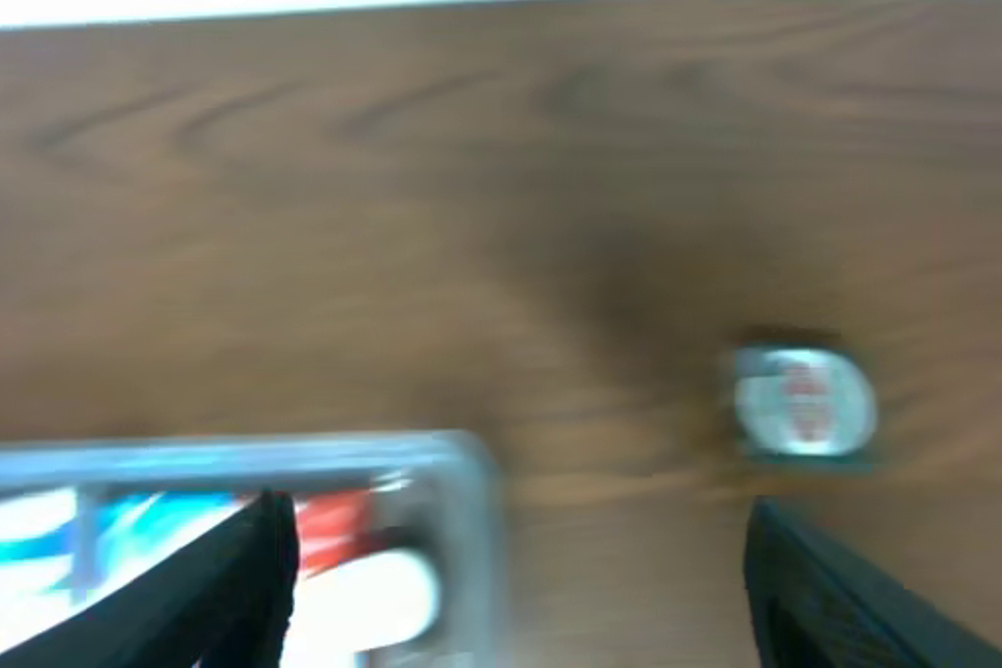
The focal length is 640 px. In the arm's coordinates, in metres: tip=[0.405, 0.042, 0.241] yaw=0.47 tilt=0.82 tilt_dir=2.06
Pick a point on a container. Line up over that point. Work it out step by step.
Container: at (423, 472)
Where the gripper would land: (528, 564)
Error right in the picture ~ -0.057 m
Error up in the picture ~ 0.046 m
Picture right, in the arm's axes = (cos(yaw), sin(yaw)) = (cos(0.47), sin(0.47)) = (0.892, 0.453)
Picture up, in the arm's axes = (-sin(yaw), cos(yaw)) = (-0.453, 0.892)
Move = error right * picture right + error up * picture up = -0.057 * (0.892, 0.453) + 0.046 * (-0.453, 0.892) = (-0.072, 0.015) m
Goal = tip + move = (0.405, 0.042) + (-0.072, 0.015) = (0.333, 0.057) m
Distance to move = sqrt((-0.072)**2 + 0.015**2) = 0.074 m
Lined up before the move (within 0.02 m)? 0.074 >= 0.02, so no
